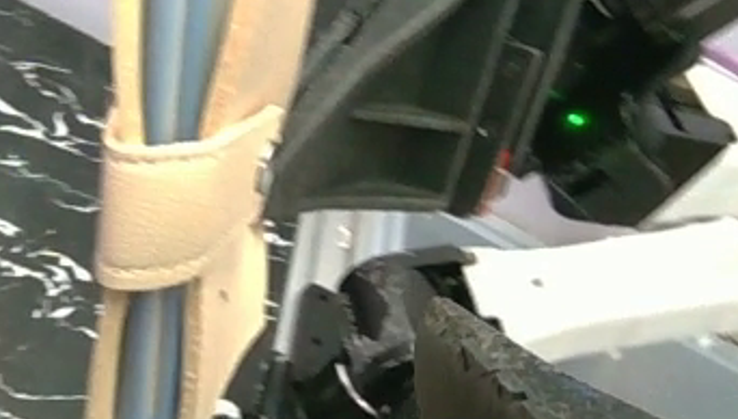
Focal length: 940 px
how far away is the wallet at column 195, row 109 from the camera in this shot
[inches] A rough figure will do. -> around 5 in
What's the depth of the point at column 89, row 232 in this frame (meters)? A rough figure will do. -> around 0.59 m
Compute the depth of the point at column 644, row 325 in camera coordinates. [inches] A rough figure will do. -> around 21 in
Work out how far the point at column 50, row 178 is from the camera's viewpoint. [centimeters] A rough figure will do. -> around 60 cm
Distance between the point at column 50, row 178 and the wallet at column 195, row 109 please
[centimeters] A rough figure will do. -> around 50 cm
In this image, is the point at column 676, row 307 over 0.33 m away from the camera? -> yes
